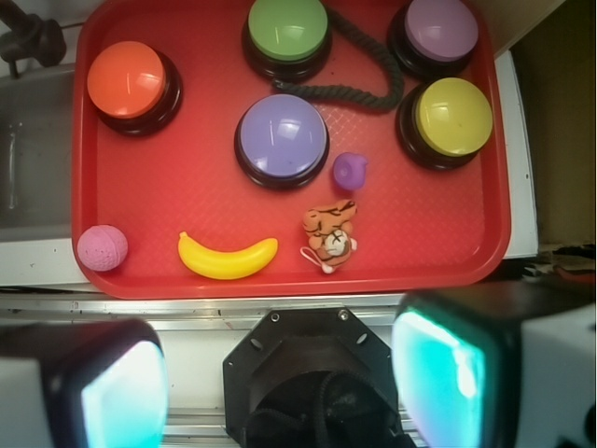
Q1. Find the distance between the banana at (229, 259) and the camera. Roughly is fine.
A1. Approximately 0.28 meters.

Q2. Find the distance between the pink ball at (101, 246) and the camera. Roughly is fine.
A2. Approximately 0.27 meters.

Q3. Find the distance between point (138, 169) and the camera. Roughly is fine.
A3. Approximately 0.30 meters.

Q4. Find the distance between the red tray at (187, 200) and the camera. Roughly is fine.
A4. Approximately 0.30 meters.

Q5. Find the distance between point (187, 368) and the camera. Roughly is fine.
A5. Approximately 0.29 meters.

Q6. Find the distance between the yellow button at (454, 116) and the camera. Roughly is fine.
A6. Approximately 0.27 meters.

